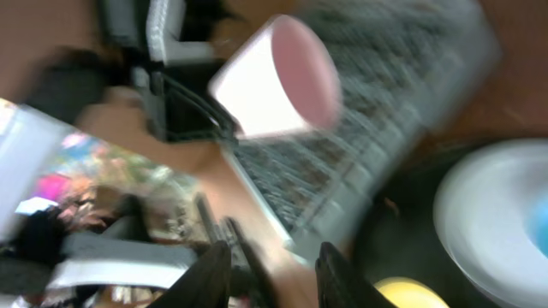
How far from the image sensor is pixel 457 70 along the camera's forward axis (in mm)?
431

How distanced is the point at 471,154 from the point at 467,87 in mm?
122

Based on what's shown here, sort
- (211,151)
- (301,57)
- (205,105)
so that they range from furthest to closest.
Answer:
(211,151) > (205,105) > (301,57)

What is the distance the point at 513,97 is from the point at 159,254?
23.21 inches

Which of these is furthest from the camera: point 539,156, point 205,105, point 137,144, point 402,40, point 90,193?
point 90,193

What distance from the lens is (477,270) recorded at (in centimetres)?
33.4

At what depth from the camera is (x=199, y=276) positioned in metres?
0.068

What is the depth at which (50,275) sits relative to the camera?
0.350 meters

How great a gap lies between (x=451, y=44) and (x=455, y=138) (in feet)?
0.459

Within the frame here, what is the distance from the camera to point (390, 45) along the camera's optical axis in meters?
0.550

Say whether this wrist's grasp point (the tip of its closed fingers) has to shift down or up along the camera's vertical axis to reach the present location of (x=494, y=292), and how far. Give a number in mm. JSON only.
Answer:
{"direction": "down", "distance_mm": 122}

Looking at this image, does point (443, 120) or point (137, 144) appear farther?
point (137, 144)

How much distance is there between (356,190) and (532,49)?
324mm

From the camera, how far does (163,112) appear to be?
22.4 centimetres

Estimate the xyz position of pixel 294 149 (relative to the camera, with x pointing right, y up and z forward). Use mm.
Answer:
(53, 9, 649)

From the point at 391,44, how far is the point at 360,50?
0.072 meters

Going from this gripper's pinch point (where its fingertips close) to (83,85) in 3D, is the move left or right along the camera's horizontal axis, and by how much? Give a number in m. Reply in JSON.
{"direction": "left", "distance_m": 0.186}

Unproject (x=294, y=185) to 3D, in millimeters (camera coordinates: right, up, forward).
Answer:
(51, -69, 599)

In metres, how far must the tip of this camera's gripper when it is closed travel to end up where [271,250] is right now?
0.535

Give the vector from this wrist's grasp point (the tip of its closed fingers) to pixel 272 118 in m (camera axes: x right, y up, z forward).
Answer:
(0.001, 0.059, 0.096)

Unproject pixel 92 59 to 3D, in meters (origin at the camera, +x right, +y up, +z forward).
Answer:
(-0.184, 0.096, 0.283)

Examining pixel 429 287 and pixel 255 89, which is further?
pixel 429 287

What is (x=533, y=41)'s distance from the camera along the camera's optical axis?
40.5 centimetres

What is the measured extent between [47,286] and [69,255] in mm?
40

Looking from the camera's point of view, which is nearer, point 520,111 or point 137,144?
point 520,111

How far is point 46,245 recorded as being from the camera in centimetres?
36.6

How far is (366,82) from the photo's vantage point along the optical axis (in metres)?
0.567
